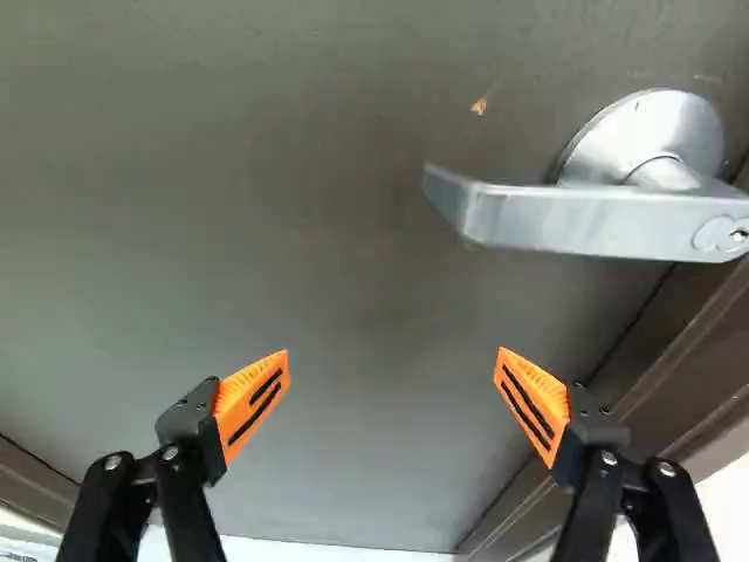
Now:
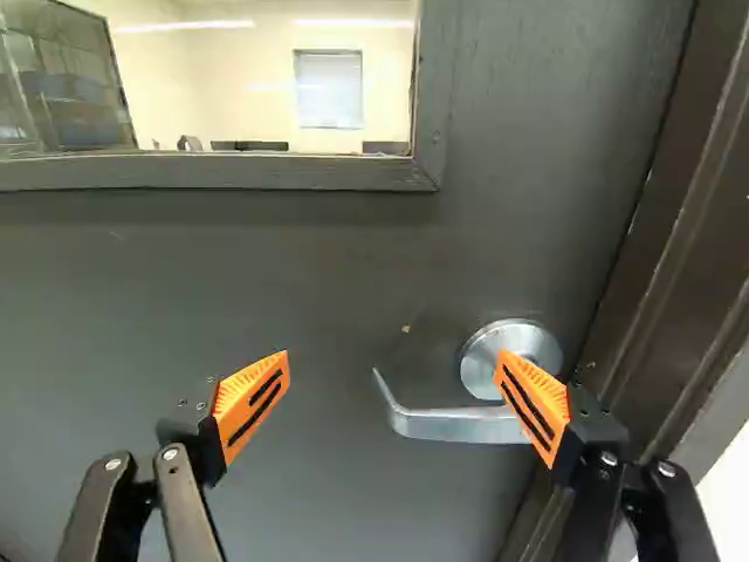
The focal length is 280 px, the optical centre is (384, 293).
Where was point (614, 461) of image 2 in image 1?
on the gripper
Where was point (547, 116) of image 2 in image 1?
out of view
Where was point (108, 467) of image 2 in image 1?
on the gripper
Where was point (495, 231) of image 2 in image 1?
out of view
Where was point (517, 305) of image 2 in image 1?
[665, 52]
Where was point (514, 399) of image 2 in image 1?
on the gripper
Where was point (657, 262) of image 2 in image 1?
out of view
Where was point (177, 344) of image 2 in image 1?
[94, 171]
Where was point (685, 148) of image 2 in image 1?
out of view
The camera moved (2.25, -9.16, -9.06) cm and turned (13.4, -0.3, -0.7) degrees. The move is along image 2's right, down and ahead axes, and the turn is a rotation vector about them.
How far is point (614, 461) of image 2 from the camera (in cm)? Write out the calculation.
In image 1: it moves with the camera, so can't triangulate
Estimated depth ≈ 10.2 cm
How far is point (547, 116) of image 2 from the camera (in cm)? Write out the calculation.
In image 1: out of view, so can't triangulate
Estimated depth ≈ 18.7 cm
